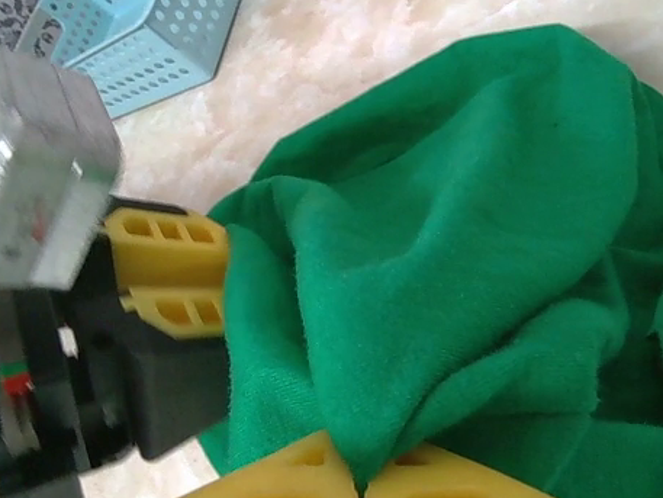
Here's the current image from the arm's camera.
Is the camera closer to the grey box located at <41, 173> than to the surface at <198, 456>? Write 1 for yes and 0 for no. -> 1
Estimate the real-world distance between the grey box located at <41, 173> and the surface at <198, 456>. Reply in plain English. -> The real-world distance between the grey box located at <41, 173> and the surface at <198, 456> is approximately 0.255 meters.
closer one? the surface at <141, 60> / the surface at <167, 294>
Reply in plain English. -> Out of the surface at <141, 60> and the surface at <167, 294>, closest to the camera is the surface at <167, 294>.
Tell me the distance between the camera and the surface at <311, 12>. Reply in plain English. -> From the lens, the surface at <311, 12> is about 0.463 meters away.
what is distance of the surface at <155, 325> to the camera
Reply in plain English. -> From the viewpoint of this photo, the surface at <155, 325> is 0.162 meters away.
